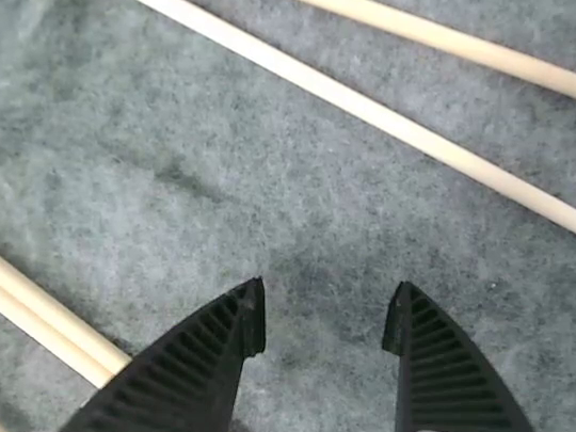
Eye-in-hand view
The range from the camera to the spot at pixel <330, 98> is 13 centimeters.
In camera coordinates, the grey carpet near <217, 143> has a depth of 13 centimeters.
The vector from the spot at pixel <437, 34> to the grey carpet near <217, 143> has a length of 7 centimeters.
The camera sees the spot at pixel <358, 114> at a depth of 13 centimeters.
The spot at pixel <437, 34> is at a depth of 13 centimeters.
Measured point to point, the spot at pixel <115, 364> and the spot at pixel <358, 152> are 9 centimeters apart.
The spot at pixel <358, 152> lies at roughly 13 centimeters from the camera.
